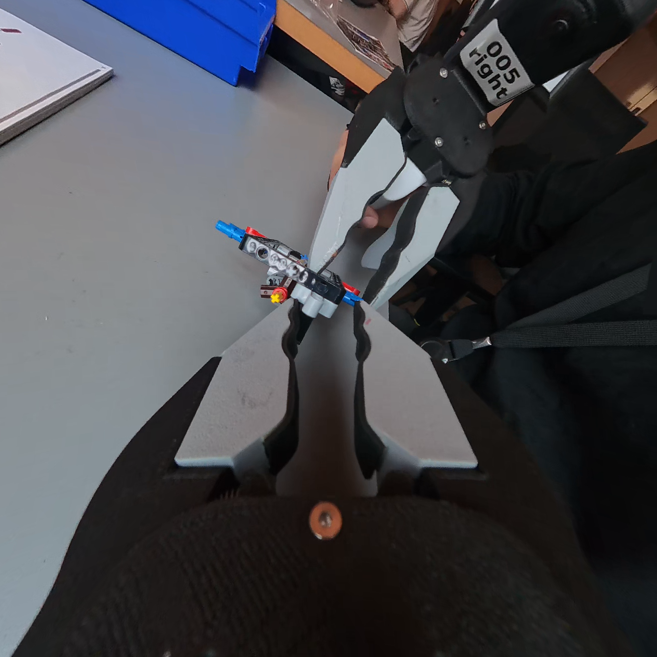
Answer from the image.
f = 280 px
### what's the real distance point (x=204, y=393) to point (x=285, y=78)
Tell me briefly.
Straight-line distance, point (x=204, y=393) to point (x=285, y=78): 558 millimeters.

### what's the real distance point (x=343, y=209) to point (x=122, y=241)
Tell me briefly.
Straight-line distance, point (x=343, y=209) to point (x=122, y=241): 137 millimeters.

### what's the real distance point (x=15, y=272) to point (x=480, y=547)
Tell me briefly.
Straight-line distance, point (x=15, y=272) to point (x=480, y=547): 211 millimeters.

